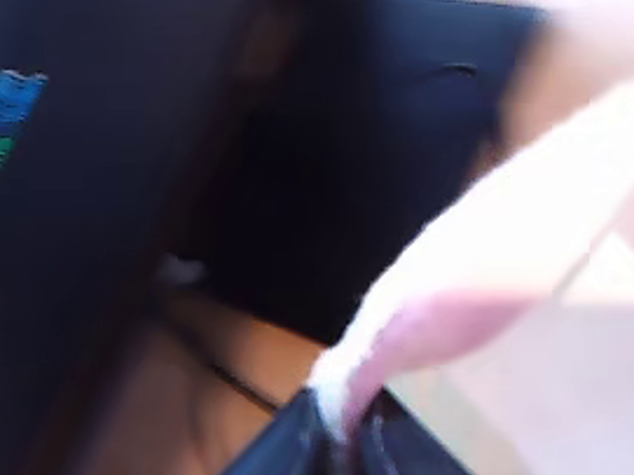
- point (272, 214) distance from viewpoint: 52.6 centimeters
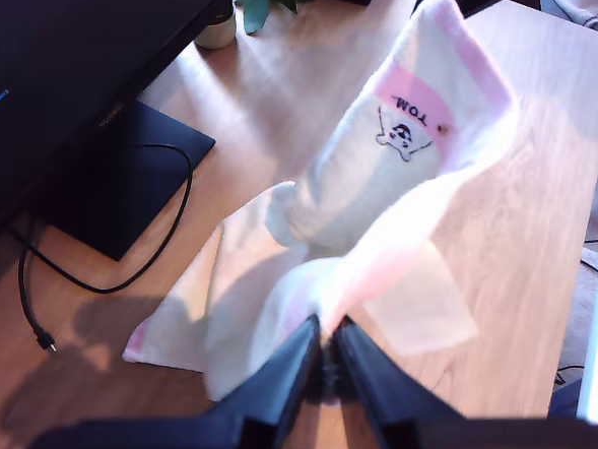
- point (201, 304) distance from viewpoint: 45.6 centimeters
